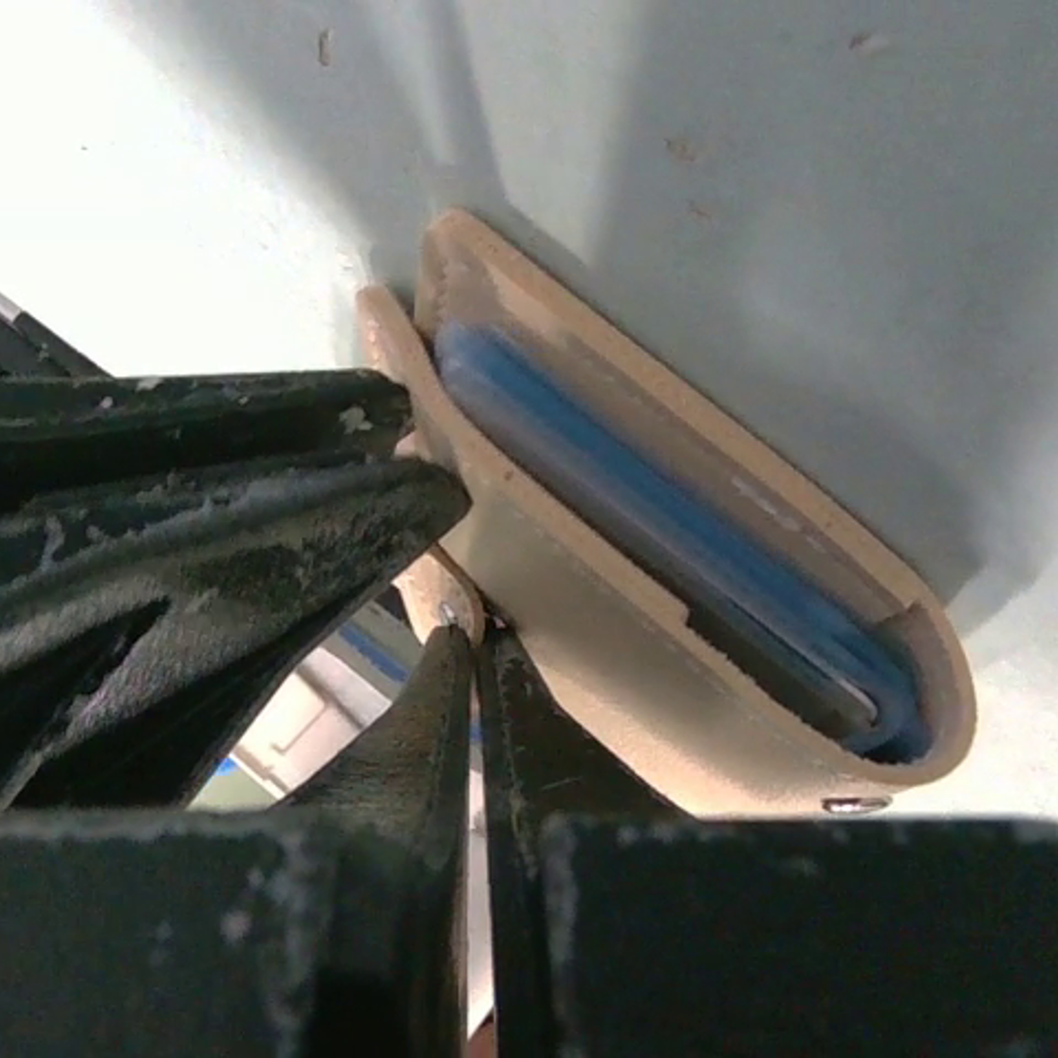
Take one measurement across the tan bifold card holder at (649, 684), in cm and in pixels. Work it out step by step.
Real span ≈ 7.7 cm
Edge pixels: (371, 361), (914, 786)
Apparent span = √((914 - 371)² + (786 - 361)²) = 690 px
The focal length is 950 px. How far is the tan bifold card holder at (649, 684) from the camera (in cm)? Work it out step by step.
Distance = focal length · real span / apparent span = 950 · 7.7 / 690 = 10.6 cm
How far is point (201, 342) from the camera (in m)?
0.194
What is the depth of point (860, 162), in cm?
5.8
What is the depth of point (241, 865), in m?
0.033
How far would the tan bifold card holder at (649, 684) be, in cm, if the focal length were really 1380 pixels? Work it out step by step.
Distance = focal length · real span / apparent span = 1380 · 7.7 / 690 = 15.4 cm
